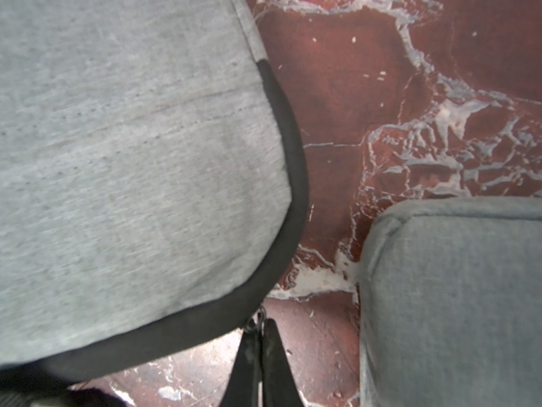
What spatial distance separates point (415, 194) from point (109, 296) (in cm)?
13.8

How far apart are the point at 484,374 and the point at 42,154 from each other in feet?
0.551

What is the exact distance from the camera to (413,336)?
88 mm

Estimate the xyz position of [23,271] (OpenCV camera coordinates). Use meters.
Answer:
(-0.078, 0.020, 0.068)

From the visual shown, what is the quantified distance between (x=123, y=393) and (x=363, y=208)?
16.5cm

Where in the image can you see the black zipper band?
(291,176)

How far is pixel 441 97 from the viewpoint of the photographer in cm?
11.8

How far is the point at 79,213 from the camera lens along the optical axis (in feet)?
0.232

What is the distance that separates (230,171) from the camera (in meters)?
0.082

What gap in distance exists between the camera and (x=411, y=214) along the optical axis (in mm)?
93

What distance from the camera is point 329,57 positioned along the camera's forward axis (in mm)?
118

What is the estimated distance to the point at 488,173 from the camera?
0.118 m

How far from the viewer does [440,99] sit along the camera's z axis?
0.118 metres

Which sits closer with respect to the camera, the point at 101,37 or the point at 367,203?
the point at 101,37

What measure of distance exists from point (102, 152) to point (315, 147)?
92 millimetres

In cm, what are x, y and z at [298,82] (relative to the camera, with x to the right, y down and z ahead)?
(1.4, -5.8, 11.8)

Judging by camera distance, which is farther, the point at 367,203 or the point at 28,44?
the point at 367,203
